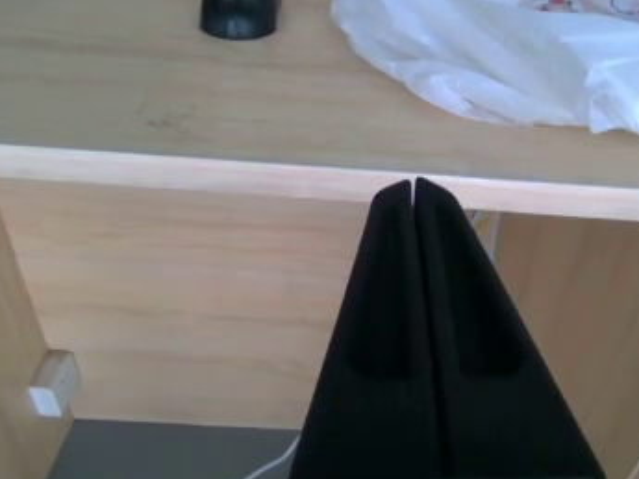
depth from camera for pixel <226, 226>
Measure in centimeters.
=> 91
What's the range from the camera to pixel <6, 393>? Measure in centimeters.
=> 100
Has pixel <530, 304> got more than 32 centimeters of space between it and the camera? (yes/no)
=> yes
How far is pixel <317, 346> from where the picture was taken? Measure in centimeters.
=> 106
